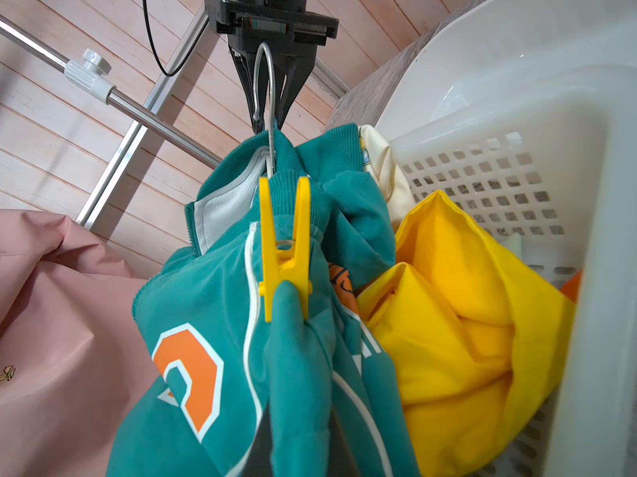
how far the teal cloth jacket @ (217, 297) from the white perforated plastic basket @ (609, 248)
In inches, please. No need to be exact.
6 inches

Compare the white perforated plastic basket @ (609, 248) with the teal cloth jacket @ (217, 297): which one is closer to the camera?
the white perforated plastic basket

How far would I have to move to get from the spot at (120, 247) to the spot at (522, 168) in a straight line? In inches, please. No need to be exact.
28 inches

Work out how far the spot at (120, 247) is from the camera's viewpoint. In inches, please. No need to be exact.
23 inches

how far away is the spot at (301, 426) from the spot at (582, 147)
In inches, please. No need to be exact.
6 inches

